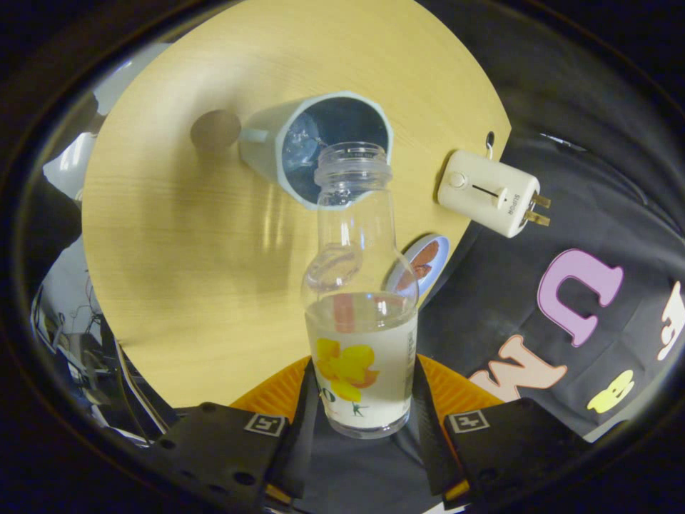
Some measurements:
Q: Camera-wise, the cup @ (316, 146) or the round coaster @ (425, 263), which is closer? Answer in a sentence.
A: Of the cup @ (316, 146) and the round coaster @ (425, 263), the camera is closer to the cup.
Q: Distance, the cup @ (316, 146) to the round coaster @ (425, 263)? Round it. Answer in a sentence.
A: From the cup @ (316, 146) to the round coaster @ (425, 263) it is 15 inches.
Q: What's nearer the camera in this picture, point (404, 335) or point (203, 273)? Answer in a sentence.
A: Comparing point (404, 335) and point (203, 273), the smaller distance from the camera belongs to point (404, 335).
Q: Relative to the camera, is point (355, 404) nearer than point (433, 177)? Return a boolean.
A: True
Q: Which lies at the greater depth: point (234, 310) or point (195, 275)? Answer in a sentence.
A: Measured from the camera, the farther of point (234, 310) and point (195, 275) is point (234, 310).
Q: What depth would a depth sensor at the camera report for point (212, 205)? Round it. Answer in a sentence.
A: The estimated depth of point (212, 205) from the camera is 8 inches.
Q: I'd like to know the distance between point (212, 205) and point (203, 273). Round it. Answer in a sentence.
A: Between point (212, 205) and point (203, 273), the distance is 4 inches.
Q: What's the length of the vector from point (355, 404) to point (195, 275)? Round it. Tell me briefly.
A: Straight-line distance, point (355, 404) to point (195, 275): 9 inches.
